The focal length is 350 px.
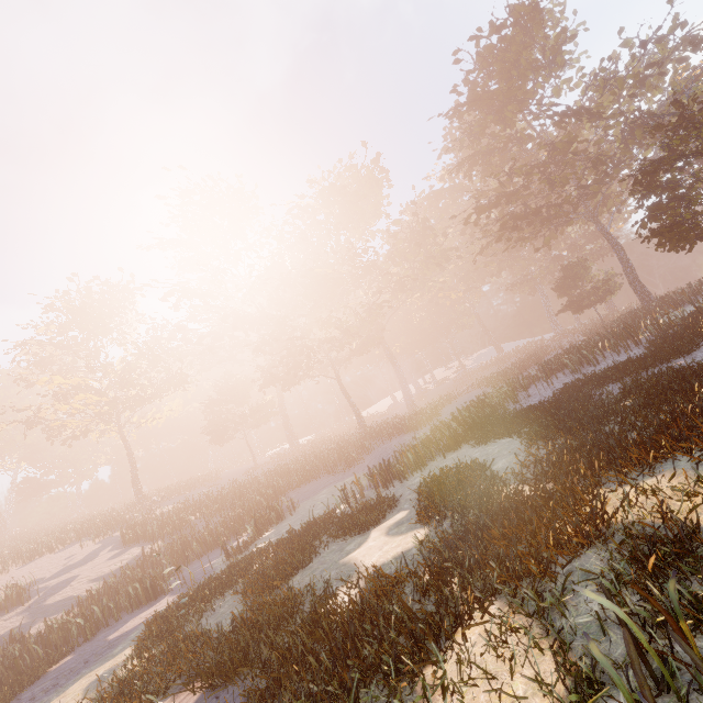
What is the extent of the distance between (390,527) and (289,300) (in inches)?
1354

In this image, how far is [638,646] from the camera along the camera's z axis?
2.99m

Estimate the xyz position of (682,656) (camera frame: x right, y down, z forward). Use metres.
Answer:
(2.94, 2.71, 3.12)

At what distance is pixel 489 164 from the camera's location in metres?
33.2

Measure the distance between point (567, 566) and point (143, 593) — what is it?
1826cm

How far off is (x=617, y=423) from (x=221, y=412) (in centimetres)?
4902

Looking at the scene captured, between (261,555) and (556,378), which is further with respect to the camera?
(556,378)

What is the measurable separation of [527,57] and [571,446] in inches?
1297

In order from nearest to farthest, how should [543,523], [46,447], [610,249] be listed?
[543,523] < [610,249] < [46,447]

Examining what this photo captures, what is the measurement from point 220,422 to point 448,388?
3570cm

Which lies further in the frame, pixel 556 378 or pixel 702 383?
pixel 556 378

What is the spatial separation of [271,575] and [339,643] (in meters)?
6.12

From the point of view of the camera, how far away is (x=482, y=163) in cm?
3306

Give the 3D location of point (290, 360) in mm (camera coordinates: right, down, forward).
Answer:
(-7414, 1136, 42750)

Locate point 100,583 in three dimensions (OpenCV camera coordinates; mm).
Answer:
(-15464, 14313, 21656)

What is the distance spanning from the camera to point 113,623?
50.5ft

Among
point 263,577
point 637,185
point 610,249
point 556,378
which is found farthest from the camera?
point 610,249

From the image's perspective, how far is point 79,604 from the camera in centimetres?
1919

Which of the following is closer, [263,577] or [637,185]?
[263,577]

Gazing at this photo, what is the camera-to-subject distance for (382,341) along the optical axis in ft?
164

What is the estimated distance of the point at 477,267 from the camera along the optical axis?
4881cm

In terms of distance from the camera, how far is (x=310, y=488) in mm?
26531

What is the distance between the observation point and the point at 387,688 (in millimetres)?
4430
